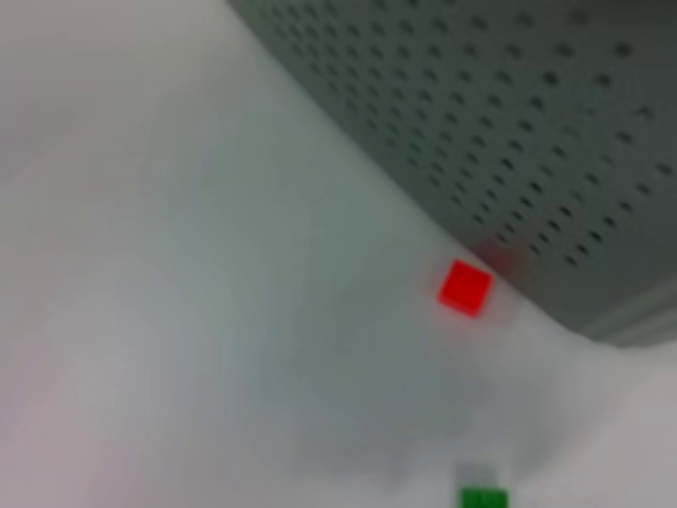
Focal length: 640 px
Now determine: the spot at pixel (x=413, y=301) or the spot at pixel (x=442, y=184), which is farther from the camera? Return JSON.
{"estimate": "spot at pixel (x=413, y=301)"}

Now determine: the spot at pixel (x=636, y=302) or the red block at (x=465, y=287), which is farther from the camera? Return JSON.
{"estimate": "red block at (x=465, y=287)"}

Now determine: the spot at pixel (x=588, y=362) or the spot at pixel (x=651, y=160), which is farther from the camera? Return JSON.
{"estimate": "spot at pixel (x=588, y=362)"}

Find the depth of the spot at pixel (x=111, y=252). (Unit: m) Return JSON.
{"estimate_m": 0.270}

